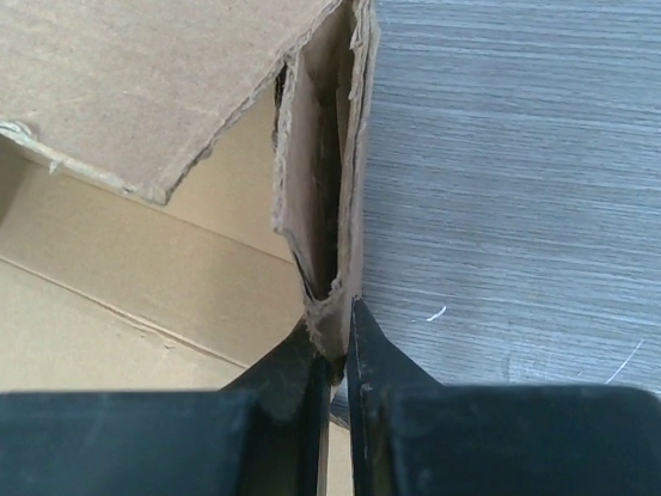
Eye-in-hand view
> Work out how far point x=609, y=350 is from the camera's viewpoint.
22.6 centimetres
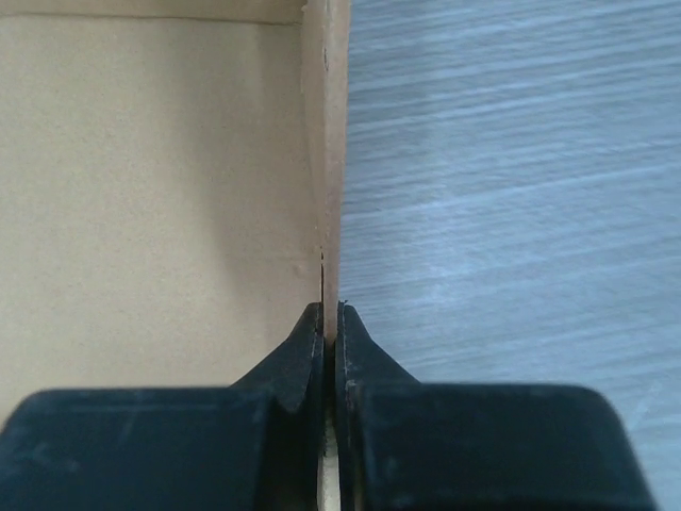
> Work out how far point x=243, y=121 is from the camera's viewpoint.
14.8 centimetres
